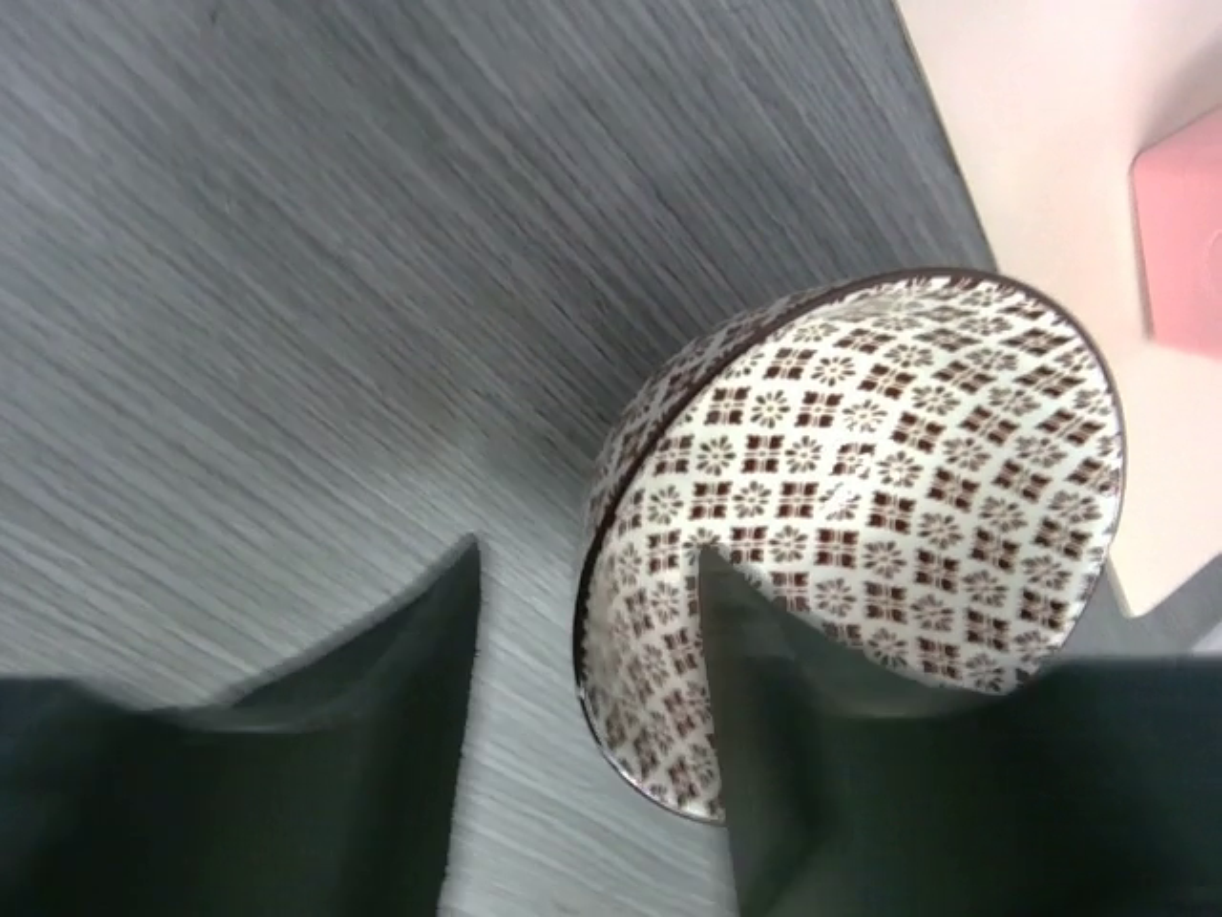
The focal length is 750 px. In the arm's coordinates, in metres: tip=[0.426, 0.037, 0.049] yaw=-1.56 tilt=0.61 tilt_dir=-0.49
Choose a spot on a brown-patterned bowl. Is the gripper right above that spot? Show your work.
Brown-patterned bowl: pixel (898, 444)
Where the gripper would land: (553, 494)
Gap right in the picture ≈ 0.079 m
Gap up in the picture ≈ 0.011 m
Picture right, in the arm's axes = (cos(yaw), sin(yaw)) = (cos(-1.56), sin(-1.56)) = (0.011, -1.000)
Picture up, in the arm's axes = (-sin(yaw), cos(yaw)) = (1.000, 0.011)
Move = gap right × picture right + gap up × picture up = 0.079 × (0.011, -1.000) + 0.011 × (1.000, 0.011) = (0.012, -0.079) m
Goal = tip + move = (0.426, 0.037) + (0.012, -0.079) = (0.438, -0.042) m
Distance to move = √(0.012² + (-0.079)²) = 0.080 m
Lined up (within 0.02 m)? 0.080 ≥ 0.02, so no
